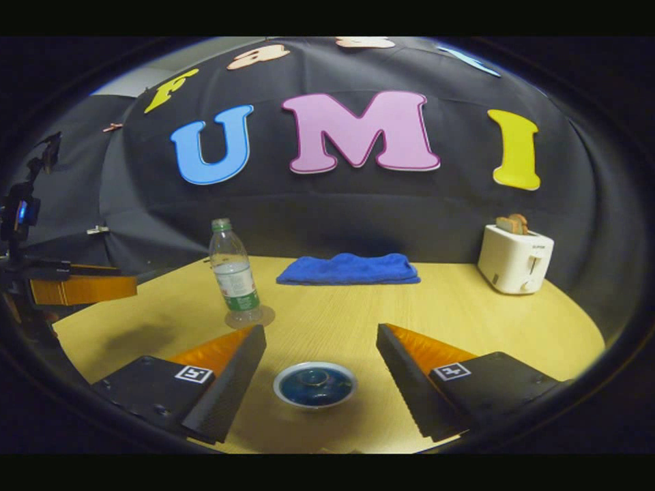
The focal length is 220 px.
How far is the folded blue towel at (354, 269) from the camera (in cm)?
54.5
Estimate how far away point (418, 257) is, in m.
0.565
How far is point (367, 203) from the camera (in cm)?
52.5
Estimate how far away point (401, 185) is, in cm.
48.2
